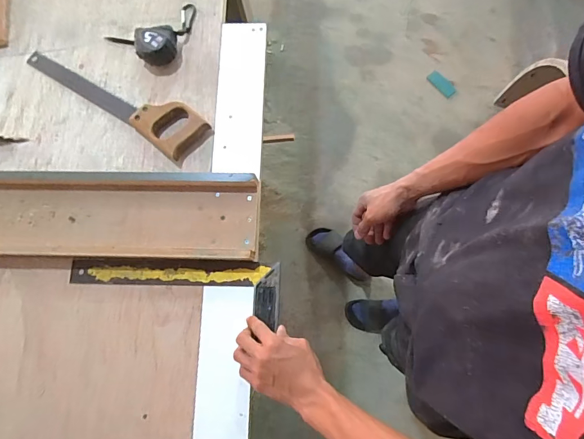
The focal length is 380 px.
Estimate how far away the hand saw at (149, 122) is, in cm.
68.9
